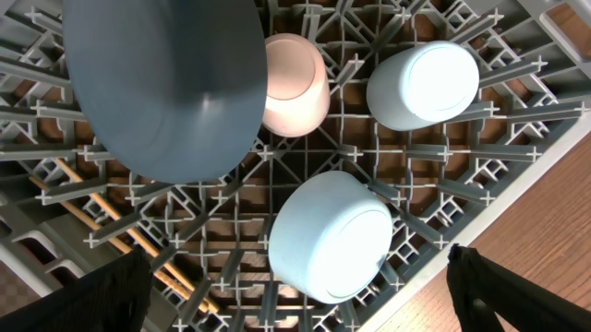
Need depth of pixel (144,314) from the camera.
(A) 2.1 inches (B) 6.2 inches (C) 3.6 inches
C
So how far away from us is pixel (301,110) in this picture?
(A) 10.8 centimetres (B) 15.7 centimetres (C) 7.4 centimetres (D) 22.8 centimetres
D
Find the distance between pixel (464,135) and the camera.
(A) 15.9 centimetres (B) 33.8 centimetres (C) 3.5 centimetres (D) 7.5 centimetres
B
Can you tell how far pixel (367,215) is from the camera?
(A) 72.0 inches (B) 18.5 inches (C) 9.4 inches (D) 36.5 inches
C
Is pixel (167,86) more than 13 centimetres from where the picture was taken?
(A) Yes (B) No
A
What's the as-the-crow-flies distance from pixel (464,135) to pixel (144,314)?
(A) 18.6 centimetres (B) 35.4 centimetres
B
